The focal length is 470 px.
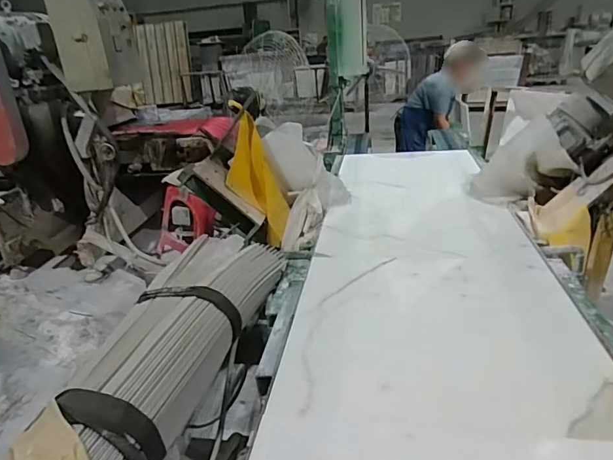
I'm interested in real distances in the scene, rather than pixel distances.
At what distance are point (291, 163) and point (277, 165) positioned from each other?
0.054m

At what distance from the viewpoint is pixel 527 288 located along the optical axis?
1.118m

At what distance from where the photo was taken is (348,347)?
949mm

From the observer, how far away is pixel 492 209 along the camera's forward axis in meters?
1.570

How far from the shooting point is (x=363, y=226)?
5.071 feet

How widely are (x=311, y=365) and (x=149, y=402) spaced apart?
347 millimetres

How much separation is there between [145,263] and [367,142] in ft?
4.833

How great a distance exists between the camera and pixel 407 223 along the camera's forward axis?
1527mm

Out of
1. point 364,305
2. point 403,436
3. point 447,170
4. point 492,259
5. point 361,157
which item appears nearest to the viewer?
point 403,436

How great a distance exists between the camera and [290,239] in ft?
5.443

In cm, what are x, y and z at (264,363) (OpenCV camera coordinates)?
(-8.5, 26.9, 94.5)

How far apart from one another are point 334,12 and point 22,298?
7.464 ft

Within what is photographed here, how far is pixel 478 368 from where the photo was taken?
2.953ft

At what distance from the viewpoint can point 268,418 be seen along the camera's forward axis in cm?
77.4

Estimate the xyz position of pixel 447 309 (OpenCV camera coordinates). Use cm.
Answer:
(31.4, 17.7, 106.6)

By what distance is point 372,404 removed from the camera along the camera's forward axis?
0.813m

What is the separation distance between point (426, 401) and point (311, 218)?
3.025ft

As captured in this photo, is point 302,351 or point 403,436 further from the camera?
point 302,351

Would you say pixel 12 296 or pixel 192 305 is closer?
pixel 192 305

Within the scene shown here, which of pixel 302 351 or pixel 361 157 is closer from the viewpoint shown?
pixel 302 351

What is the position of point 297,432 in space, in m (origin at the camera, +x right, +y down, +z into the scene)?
(-0.014, 0.319, 0.744)

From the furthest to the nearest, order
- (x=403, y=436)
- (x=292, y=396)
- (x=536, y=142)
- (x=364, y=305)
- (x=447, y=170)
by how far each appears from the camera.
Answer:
(x=447, y=170) → (x=536, y=142) → (x=364, y=305) → (x=292, y=396) → (x=403, y=436)

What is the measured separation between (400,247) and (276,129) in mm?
664
